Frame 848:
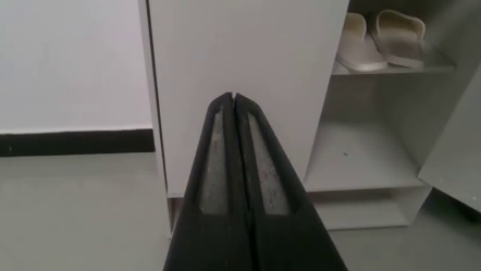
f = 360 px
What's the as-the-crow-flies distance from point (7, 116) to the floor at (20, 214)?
About 8.4 in

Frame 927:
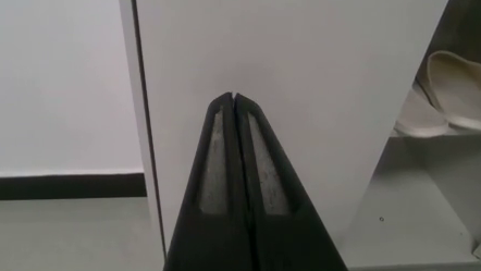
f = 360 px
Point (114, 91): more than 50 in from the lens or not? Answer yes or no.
No

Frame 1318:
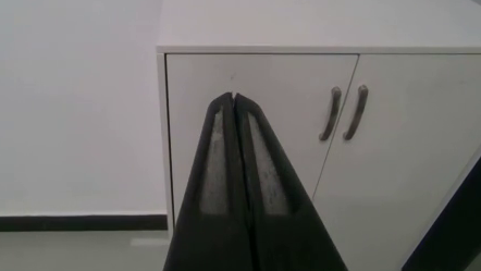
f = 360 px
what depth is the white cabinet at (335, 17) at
About 18.9 in

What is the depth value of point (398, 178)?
About 23.4 in

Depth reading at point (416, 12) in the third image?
About 20.6 in

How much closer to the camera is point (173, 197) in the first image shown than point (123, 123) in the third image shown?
7.4 in

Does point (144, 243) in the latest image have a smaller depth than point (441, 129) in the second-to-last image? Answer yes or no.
No

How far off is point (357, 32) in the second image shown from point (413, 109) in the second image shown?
About 8.7 in

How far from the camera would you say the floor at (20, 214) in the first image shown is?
About 27.5 in

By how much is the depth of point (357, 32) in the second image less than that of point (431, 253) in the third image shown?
24.2 in

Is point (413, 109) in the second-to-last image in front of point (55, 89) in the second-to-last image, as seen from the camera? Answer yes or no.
Yes

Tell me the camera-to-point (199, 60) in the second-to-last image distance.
About 10.5 in

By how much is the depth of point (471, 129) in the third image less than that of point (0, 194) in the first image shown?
7.2 in

